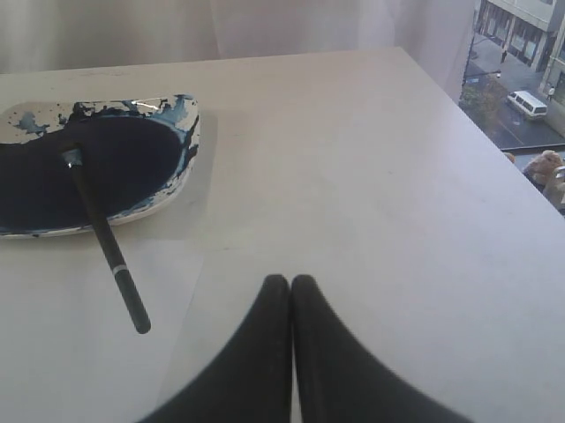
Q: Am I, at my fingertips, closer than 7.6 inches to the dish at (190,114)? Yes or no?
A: no
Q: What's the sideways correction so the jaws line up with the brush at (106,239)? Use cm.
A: left 12.7
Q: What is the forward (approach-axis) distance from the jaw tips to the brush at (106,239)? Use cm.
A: 18.9
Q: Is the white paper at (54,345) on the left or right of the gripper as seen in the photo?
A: left
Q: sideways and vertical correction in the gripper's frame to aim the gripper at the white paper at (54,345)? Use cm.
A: left 14.9 and down 12.1
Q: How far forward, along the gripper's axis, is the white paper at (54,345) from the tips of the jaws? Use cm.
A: 13.6
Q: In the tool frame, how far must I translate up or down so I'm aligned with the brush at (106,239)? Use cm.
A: down 7.0
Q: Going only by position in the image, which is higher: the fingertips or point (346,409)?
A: the fingertips
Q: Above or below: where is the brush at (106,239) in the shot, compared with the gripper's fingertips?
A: above
